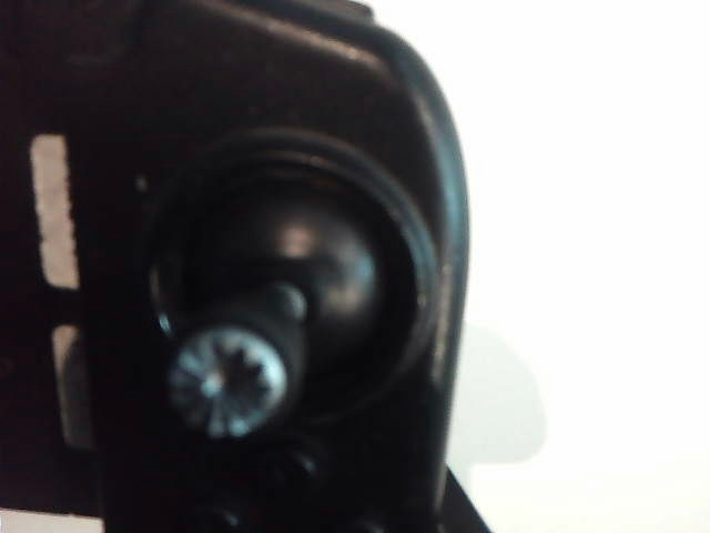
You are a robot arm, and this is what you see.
Question: Hey, which is nearer the camera, the surface at (x=36, y=405) or the surface at (x=472, y=327)?
Answer: the surface at (x=36, y=405)

Question: How far into the scene is the surface at (x=602, y=73), counting from the camera? A rough figure will do.
Answer: about 3 inches

Question: Find the real distance, not the image one, between the surface at (x=472, y=327) and the surface at (x=27, y=119). A rough figure will do.
Answer: about 3 inches

Question: Estimate the real-world distance between the surface at (x=285, y=462) and the surface at (x=602, y=73). A rough figure will do.
Answer: about 3 inches

